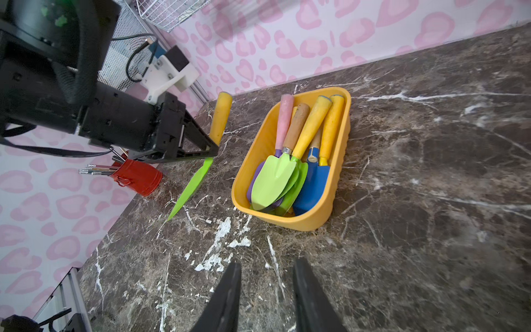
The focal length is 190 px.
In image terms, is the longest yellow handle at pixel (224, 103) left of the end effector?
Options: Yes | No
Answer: Yes
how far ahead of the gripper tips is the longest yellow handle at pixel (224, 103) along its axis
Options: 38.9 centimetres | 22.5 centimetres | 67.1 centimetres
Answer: 22.5 centimetres
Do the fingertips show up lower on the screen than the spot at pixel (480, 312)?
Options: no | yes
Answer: no
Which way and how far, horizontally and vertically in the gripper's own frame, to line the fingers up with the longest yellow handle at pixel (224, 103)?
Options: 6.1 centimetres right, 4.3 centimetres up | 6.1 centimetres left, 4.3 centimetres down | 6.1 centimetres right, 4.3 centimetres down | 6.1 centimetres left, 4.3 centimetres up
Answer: 6.1 centimetres left, 4.3 centimetres up
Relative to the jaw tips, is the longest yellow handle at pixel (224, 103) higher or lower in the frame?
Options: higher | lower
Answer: higher
